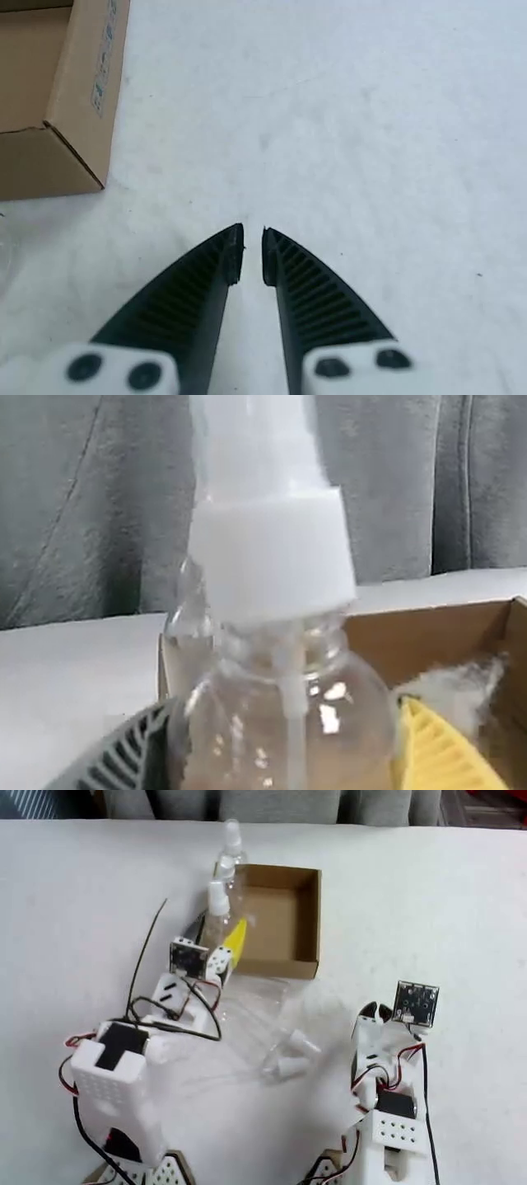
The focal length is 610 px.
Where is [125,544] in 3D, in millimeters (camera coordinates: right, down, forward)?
(-87, -30, 378)

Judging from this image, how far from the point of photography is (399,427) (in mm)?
377

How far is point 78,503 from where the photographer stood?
0.358 meters

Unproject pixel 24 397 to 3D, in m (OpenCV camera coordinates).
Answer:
(-0.129, -0.105, 0.324)

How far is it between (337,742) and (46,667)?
0.858 feet

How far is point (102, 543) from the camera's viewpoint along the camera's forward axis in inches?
14.79

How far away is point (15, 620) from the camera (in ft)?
1.275

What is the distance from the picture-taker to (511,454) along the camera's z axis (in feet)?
1.344

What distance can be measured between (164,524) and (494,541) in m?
0.230

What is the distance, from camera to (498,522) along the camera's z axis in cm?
42.5

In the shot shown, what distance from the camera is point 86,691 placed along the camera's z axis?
309 mm

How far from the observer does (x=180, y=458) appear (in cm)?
34.6

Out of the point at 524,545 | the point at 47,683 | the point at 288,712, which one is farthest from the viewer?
the point at 524,545

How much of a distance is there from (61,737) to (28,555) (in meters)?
0.138

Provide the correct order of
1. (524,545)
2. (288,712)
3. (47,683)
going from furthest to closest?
1. (524,545)
2. (47,683)
3. (288,712)

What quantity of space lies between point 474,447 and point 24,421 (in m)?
0.280

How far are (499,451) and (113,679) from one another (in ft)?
0.944

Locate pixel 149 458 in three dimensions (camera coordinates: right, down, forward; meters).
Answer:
(-0.065, -0.077, 0.345)

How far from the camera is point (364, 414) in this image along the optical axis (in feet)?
1.204

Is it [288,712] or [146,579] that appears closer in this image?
[288,712]

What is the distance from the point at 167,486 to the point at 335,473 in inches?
4.22

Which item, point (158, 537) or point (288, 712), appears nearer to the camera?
point (288, 712)
